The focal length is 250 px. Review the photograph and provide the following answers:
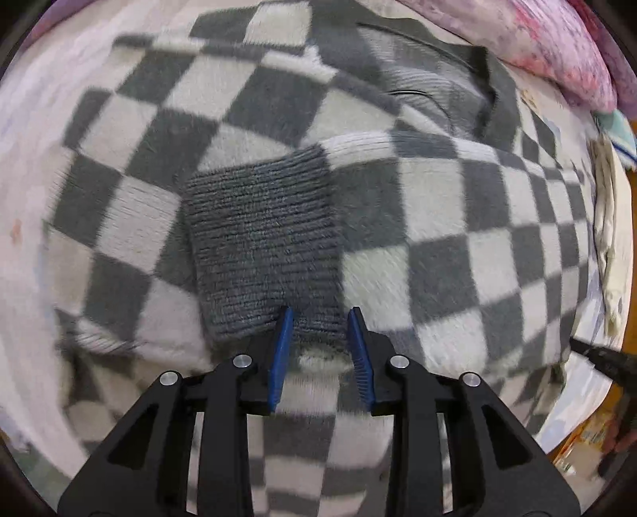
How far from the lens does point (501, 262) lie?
13.5 centimetres

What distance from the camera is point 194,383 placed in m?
0.068

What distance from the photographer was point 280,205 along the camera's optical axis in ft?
0.388

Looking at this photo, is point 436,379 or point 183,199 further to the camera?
point 183,199

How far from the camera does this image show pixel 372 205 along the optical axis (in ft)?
0.396

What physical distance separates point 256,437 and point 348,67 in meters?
0.250

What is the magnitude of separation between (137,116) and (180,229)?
86 millimetres

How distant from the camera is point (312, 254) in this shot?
0.119 meters

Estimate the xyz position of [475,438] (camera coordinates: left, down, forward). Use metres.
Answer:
(-0.041, 0.047, 0.041)

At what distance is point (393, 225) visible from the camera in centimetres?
12.2

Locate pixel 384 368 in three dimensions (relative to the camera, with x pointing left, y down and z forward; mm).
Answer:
(-22, 37, 74)

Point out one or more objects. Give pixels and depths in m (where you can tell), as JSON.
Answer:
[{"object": "pink floral quilt", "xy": [537, 40]}, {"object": "grey-and-white checked sweater", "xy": [438, 246], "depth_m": 0.125}, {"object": "ribbed grey cuff", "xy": [258, 246], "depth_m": 0.118}]

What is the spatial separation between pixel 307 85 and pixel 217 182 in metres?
0.078

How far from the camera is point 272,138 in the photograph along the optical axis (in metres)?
0.118

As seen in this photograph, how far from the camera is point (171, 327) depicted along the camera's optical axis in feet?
0.381

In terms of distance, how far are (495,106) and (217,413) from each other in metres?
0.288

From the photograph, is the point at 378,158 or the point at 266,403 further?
the point at 378,158
